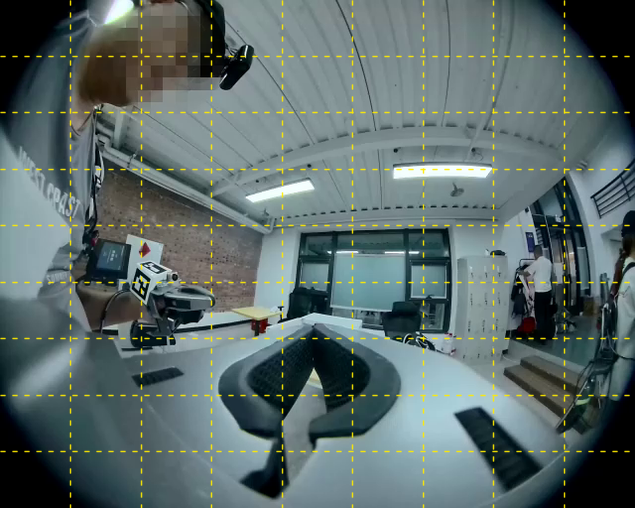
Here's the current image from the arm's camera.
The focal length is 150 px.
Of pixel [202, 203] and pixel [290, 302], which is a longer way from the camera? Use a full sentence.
Between pixel [202, 203] and pixel [290, 302], the more distant from the lens is pixel [290, 302].
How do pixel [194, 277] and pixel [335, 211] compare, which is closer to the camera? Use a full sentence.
Of pixel [335, 211] and pixel [194, 277], the one nearer the lens is pixel [194, 277].
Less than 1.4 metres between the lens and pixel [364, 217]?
No
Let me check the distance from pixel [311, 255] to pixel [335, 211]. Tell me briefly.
Straight-line distance, pixel [311, 255] to pixel [335, 211]: 1.31 metres.
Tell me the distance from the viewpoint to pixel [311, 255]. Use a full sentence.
The scene depth at pixel [311, 255] is 3.95 metres.
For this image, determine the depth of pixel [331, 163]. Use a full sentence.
From the lens, pixel [331, 163] is about 1.93 metres away.
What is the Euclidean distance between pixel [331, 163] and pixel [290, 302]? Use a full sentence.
The actual distance between pixel [331, 163] and pixel [290, 302] is close to 2.88 metres.
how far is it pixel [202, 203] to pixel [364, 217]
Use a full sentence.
Going straight from pixel [202, 203] to pixel [364, 217] covers 3.36 metres.
